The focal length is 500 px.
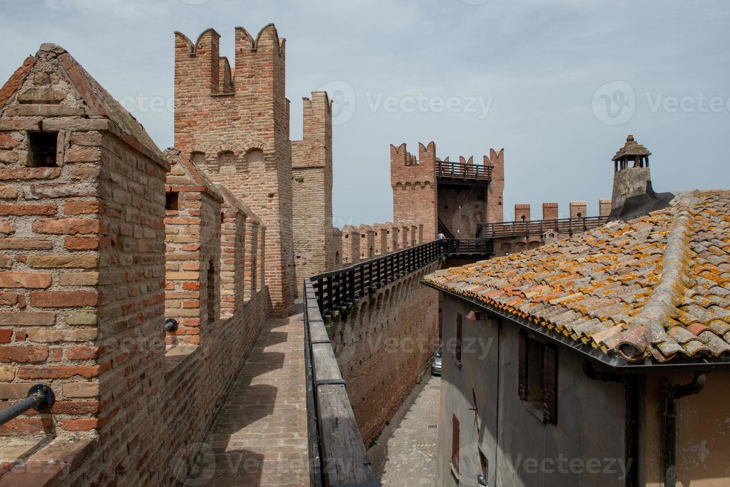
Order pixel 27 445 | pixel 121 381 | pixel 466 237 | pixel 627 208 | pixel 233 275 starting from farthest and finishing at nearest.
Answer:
1. pixel 466 237
2. pixel 627 208
3. pixel 233 275
4. pixel 121 381
5. pixel 27 445

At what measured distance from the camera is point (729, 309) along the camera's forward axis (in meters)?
4.57

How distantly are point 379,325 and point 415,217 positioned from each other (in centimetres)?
1863

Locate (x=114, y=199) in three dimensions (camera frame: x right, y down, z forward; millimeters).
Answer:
(-1436, -254, 2887)

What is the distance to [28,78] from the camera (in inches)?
106

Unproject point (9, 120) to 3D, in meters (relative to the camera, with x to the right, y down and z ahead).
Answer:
(-1.86, -0.64, 2.64)

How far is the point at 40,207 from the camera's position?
2.65m

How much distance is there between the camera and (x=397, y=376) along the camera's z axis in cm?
1931

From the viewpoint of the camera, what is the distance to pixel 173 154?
16.7 ft

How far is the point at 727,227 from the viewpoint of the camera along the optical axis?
680cm

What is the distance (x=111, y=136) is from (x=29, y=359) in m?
1.26

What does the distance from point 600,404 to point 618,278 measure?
1566 mm

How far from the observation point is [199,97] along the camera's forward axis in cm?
1473

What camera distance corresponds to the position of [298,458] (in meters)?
4.69

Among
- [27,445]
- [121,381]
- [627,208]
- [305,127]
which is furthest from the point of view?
[305,127]

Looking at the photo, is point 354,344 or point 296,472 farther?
point 354,344

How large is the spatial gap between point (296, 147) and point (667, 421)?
752 inches

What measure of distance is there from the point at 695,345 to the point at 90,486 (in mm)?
4353

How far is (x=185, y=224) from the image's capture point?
482cm

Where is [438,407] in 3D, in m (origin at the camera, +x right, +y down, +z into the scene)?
(2.92, 6.55, 20.02)

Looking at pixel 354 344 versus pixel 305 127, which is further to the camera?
pixel 305 127

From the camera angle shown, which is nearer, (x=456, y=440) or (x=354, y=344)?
(x=456, y=440)

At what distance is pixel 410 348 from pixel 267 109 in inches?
490
